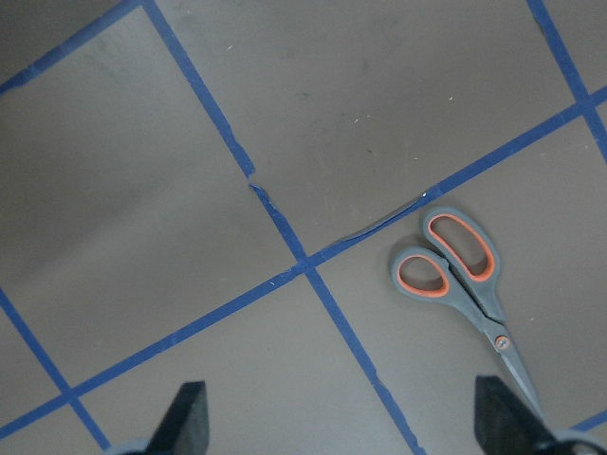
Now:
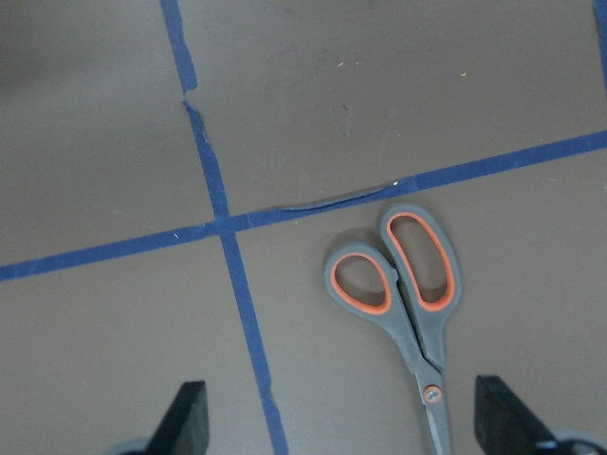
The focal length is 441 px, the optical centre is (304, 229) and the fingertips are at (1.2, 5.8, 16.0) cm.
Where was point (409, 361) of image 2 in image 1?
[476, 323]
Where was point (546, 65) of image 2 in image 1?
[512, 72]
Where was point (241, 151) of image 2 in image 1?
[302, 206]
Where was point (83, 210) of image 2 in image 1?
[199, 285]
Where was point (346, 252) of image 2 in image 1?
[403, 257]
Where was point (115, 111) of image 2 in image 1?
[200, 207]
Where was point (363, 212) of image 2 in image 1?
[407, 223]
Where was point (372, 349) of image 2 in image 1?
[445, 322]
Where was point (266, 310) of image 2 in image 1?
[356, 317]
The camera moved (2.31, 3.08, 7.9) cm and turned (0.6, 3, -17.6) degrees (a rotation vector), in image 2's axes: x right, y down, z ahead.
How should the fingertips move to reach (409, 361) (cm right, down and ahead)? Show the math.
Match in image 1: (476, 323)
Lens distortion: small
Without the rotation = (476, 323) rotated by (-0.6, -3, 17.6) degrees = (414, 370)
Shift in y = 370 - 361 = 9 px, too small to triangulate
Estimated depth ~ 27.6 cm
Right of the camera = (x - centre x) * depth / focal length = (409 - 304) * 27.6 / 441 = 6.6 cm
Down from the camera = (y - centre y) * depth / focal length = (361 - 229) * 27.6 / 441 = 8.3 cm
From the fingertips = (right, down, depth) - fingertips = (6.6, 8.3, 27.6) - (1.2, 5.8, 16.0) = (5.4, 2.5, 11.6) cm
Would closing now pinch that exact spot? no
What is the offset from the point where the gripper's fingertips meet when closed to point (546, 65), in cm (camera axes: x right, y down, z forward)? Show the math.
Match in image 1: (512, 72)
Lens distortion: small
Without the rotation = (512, 72) rotated by (-0.6, -3, 17.6) degrees = (520, 146)
Shift in y = 146 - 65 = 81 px
Pixels from centre = 146 - 229 = -83 px
Depth = (focal length * move down - pixels from centre * move ahead) / shift = (441 * 3.08 - (-83) * 7.9) / 81 = (1358.28 - (-655.7)) / 81 = 2013.98 / 81 = 24.9 cm
Right of the camera = (x - centre x) * depth / focal length = (546 - 304) * 24.9 / 441 = 13.7 cm
Down from the camera = (y - centre y) * depth / focal length = (65 - 229) * 24.9 / 441 = -9.3 cm
From the fingertips = (right, down, depth) - fingertips = (13.7, -9.3, 24.9) - (1.2, 5.8, 16.0) = (12.5, -15.1, 8.9) cm
Would closing now pinch that exact spot? no
